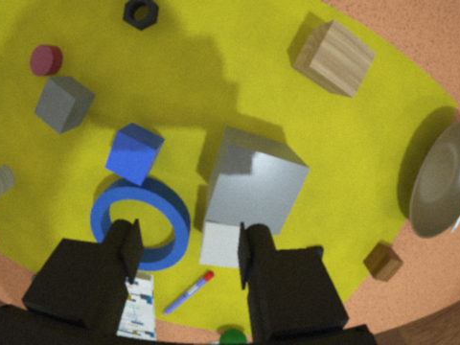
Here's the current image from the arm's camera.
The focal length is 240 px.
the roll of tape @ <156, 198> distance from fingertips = 0.10 meters
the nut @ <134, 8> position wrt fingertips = 0.05 meters to the left, 0.13 meters up and 0.11 meters forward
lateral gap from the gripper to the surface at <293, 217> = 0.09 meters to the right
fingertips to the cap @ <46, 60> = 0.20 meters
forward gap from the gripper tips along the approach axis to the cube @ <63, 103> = 0.08 meters
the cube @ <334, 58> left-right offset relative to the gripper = 0.10 meters to the right
